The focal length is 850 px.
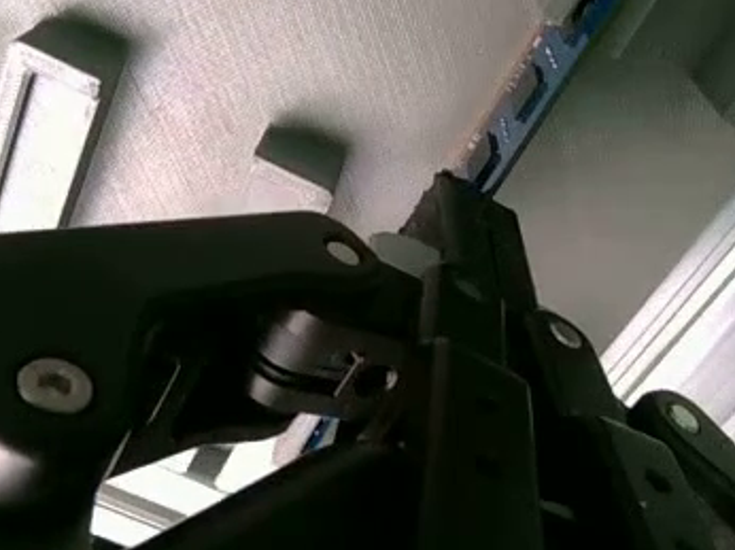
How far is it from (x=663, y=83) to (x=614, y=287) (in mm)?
46

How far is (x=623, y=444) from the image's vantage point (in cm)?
9.8

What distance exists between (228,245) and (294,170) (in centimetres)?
5.9

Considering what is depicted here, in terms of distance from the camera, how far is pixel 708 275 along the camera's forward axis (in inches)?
7.24

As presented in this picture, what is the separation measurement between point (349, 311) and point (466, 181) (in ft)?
0.18

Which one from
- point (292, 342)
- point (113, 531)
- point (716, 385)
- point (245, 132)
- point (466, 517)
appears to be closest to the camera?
point (466, 517)

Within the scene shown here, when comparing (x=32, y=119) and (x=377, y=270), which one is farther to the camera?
(x=32, y=119)

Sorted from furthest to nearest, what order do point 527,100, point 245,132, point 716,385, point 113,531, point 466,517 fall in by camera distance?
1. point 113,531
2. point 716,385
3. point 245,132
4. point 527,100
5. point 466,517

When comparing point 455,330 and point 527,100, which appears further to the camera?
point 527,100

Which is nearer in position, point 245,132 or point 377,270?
point 377,270

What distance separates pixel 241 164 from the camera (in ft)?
0.57

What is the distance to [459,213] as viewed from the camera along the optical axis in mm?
145

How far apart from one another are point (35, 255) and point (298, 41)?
0.09 metres

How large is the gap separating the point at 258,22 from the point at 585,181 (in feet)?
0.23

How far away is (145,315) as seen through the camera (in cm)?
9.0

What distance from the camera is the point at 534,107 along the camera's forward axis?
14.0cm

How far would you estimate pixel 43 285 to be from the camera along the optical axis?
0.284 ft

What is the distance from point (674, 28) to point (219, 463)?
15.7 centimetres

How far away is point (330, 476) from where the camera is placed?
8.4cm

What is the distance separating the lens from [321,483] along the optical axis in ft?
0.27

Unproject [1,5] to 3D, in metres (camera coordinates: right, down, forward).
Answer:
(-0.069, -0.051, 0.162)

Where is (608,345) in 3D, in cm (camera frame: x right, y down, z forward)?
(5.6, 1.6, 19.2)

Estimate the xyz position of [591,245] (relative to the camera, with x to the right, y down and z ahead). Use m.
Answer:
(0.048, -0.006, 0.178)
